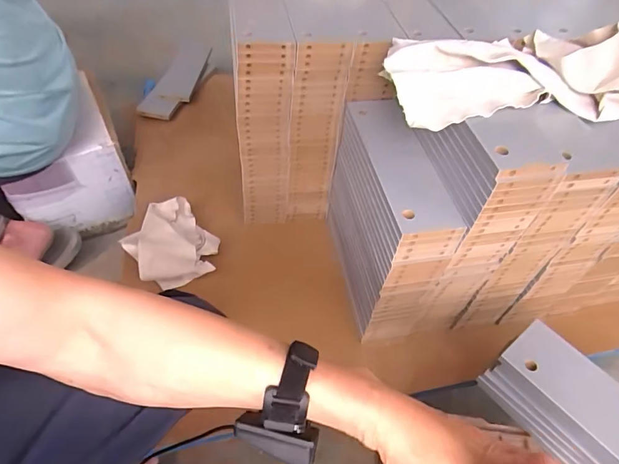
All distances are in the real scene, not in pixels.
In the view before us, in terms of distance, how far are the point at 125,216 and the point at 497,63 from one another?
823mm

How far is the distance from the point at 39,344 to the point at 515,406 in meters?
0.499

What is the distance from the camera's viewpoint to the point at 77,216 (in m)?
0.906

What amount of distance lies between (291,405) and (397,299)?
298mm

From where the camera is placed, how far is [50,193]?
0.826 metres

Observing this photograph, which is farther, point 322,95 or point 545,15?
point 545,15

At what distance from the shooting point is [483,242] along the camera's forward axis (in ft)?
1.650

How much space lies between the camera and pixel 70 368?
11.66 inches

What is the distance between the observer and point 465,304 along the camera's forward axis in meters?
0.638

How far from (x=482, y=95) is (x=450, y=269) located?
22.2cm

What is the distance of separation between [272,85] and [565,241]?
0.452 metres

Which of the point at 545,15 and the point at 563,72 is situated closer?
the point at 563,72

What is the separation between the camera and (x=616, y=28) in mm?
473

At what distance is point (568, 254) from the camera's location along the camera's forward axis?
0.554 m

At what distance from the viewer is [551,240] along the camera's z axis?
0.520 m

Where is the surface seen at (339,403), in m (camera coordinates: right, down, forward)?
(0.023, 0.132, 0.315)

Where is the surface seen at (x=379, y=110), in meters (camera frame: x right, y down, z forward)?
(0.107, -0.186, 0.620)

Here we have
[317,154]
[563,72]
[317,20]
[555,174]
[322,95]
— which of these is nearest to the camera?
[555,174]

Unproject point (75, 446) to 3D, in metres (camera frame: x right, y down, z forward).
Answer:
(-0.202, 0.186, 0.357)

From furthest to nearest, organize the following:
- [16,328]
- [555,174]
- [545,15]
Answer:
[545,15]
[555,174]
[16,328]

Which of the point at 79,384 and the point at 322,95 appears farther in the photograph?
the point at 322,95

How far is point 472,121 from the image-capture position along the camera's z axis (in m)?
0.469
